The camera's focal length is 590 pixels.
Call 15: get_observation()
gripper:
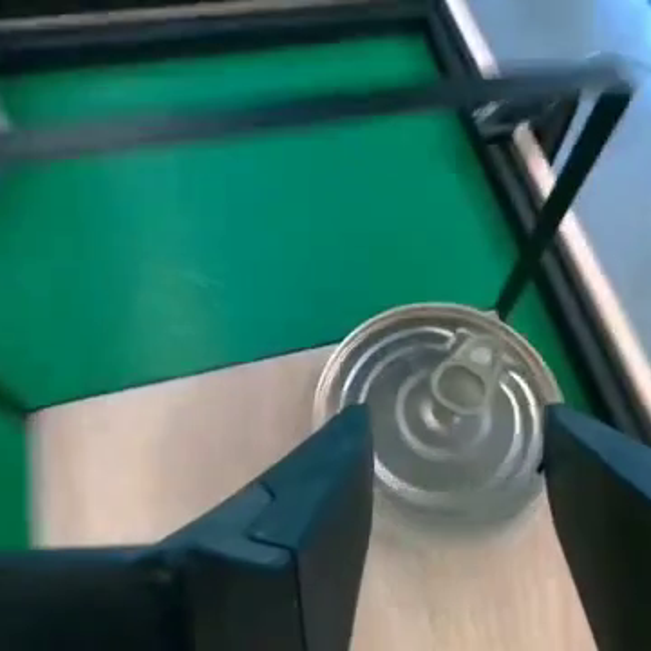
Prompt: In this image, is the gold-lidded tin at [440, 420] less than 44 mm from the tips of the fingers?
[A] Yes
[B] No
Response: B

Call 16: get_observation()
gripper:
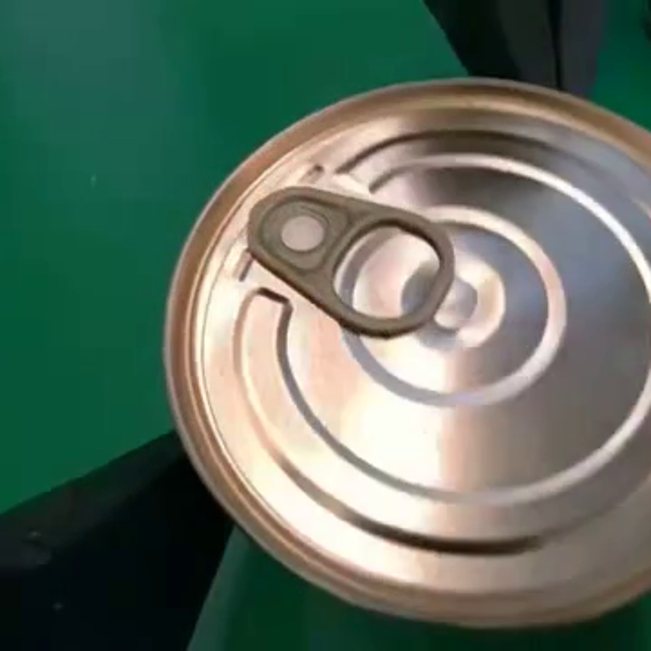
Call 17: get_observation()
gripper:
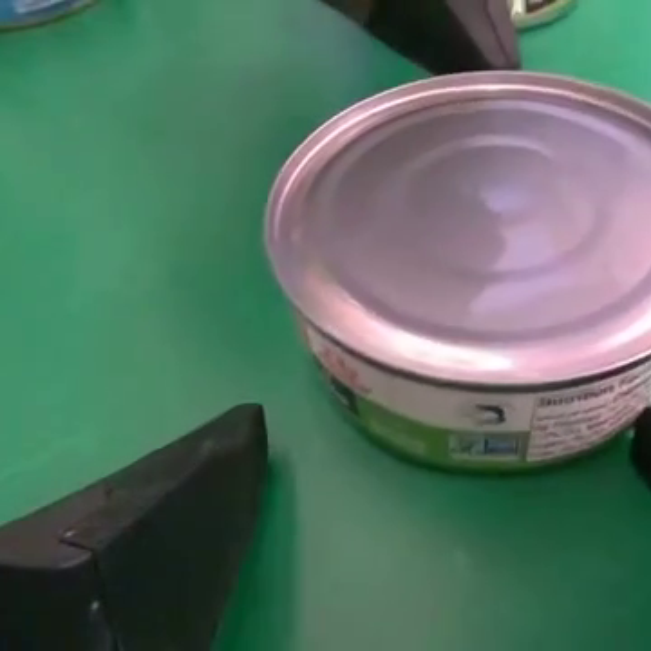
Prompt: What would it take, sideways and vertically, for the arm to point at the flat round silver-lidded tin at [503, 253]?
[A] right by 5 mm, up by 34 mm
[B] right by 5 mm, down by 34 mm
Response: A

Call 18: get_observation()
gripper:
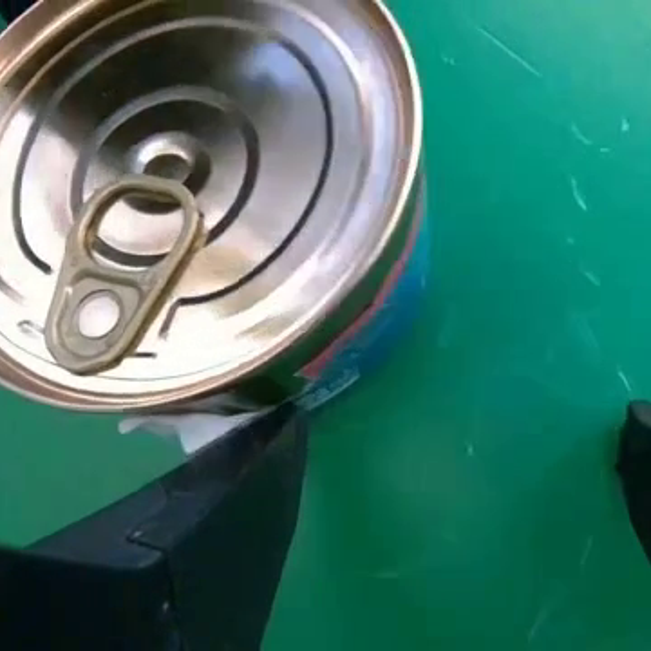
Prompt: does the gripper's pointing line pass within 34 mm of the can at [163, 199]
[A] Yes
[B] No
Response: B

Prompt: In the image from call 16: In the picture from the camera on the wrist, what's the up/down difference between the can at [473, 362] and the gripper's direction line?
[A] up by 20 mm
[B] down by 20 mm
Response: A

